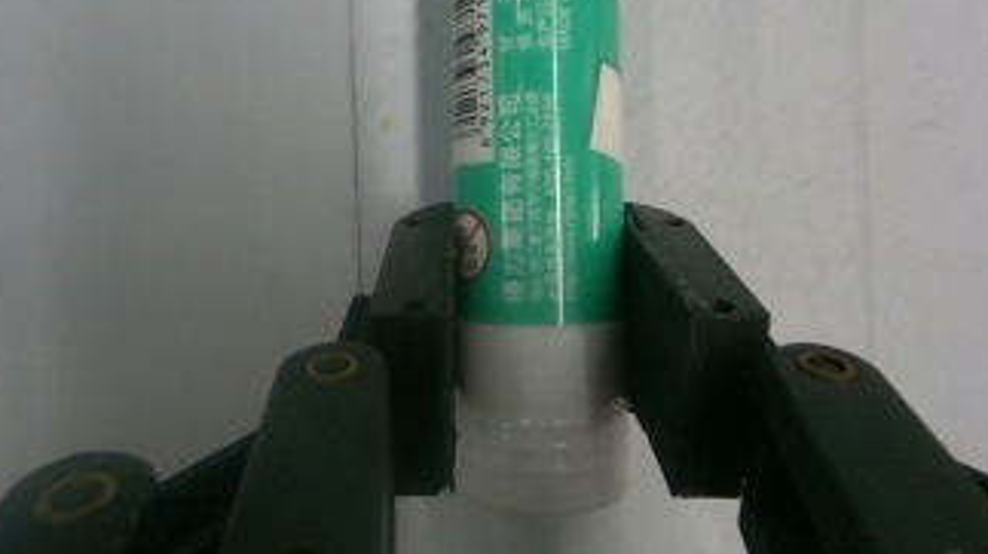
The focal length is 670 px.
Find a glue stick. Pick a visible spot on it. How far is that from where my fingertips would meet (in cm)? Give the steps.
Where the fingertips would meet: at (531, 261), depth ~ 11.2 cm
Glue stick: at (536, 7), depth ~ 8.4 cm
Ahead = object depth - fingertip depth = 8.4 - 11.2 = -2.8 cm
Right of the fingertips ~ -0.2 cm
Down from the fingertips ~ -3.4 cm
Total distance = sqrt(ahead**2 + right**2 + down**2) = sqrt((-2.8)**2 + (-0.2)**2 + (-3.4)**2) = 4.4 cm
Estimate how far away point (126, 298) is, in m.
0.12
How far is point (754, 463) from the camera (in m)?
0.07
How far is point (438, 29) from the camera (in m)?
0.12
